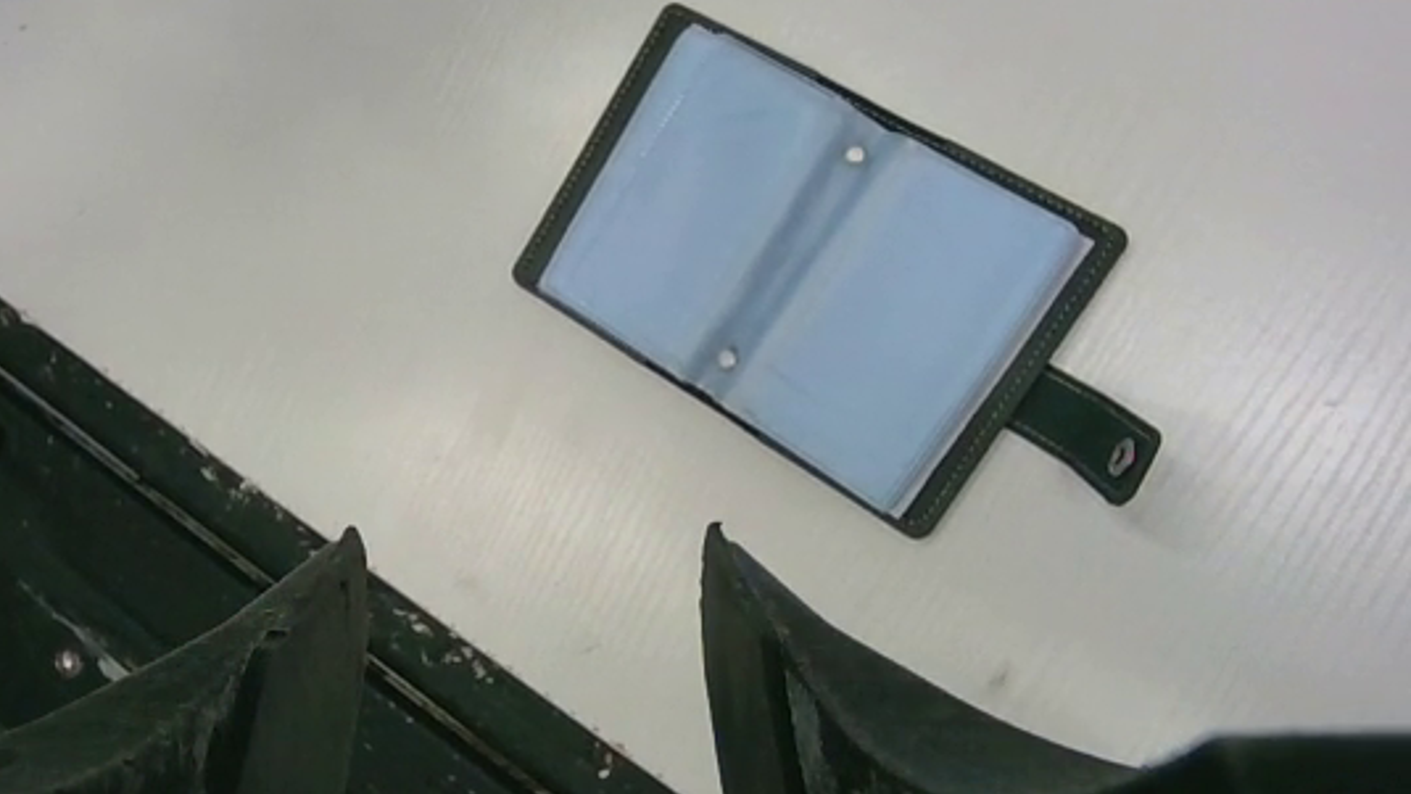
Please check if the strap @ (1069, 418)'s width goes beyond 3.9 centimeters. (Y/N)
N.
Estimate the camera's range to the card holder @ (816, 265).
31.0 centimeters.
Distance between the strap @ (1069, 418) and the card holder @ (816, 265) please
8.3 centimeters.
